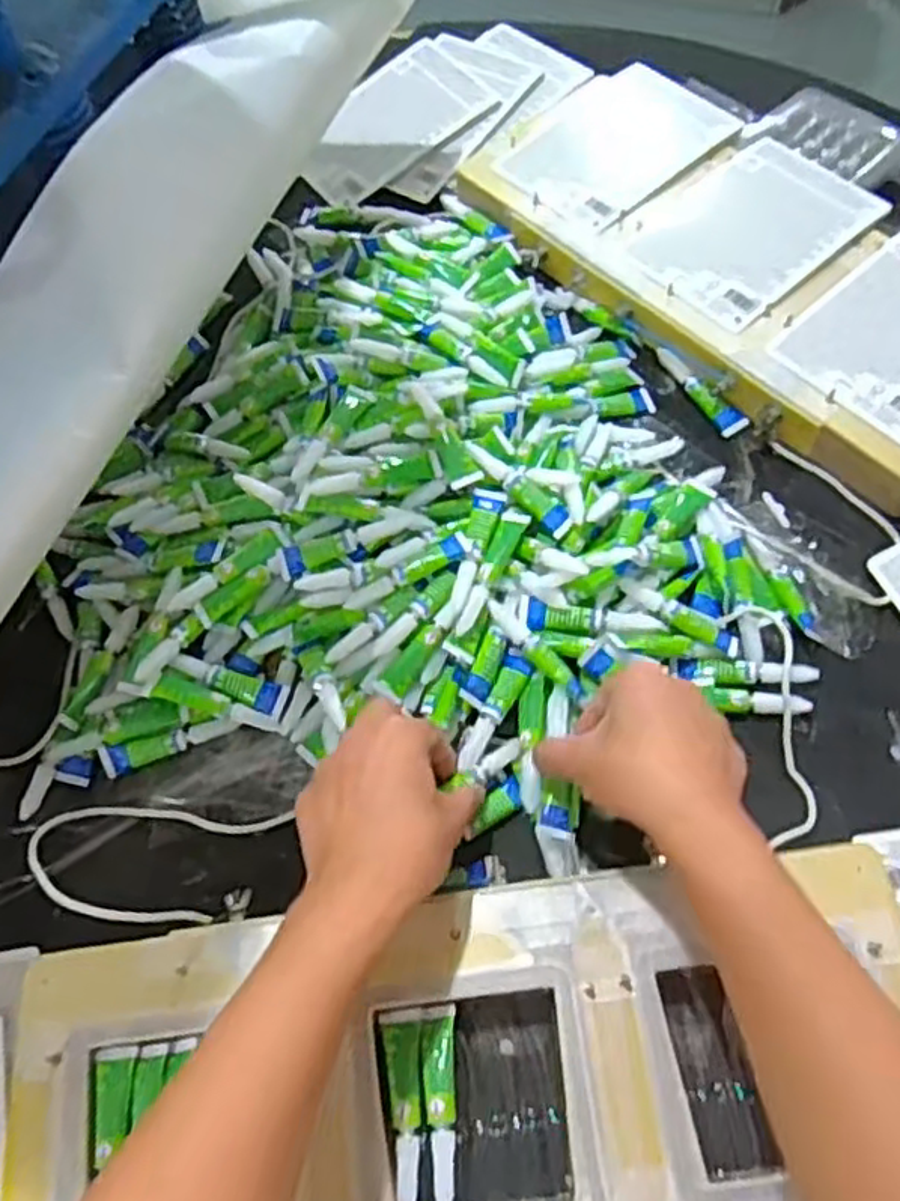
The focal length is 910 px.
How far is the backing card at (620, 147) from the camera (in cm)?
70.2
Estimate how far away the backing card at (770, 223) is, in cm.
65.3
